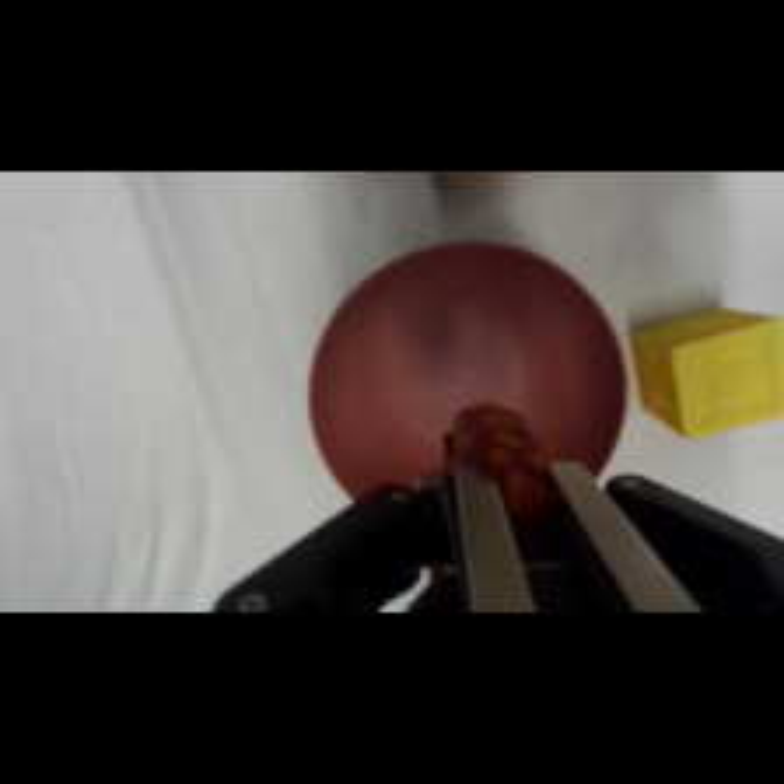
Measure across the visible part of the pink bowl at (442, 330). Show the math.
True size: about 16.7 cm
Edges: (312, 380), (618, 349)
Size in the image = sqrt((618 - 312)^2 + (380 - 349)^2) = 308 px
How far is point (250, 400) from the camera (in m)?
0.305
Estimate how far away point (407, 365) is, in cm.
28.3
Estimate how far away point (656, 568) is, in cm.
7.6
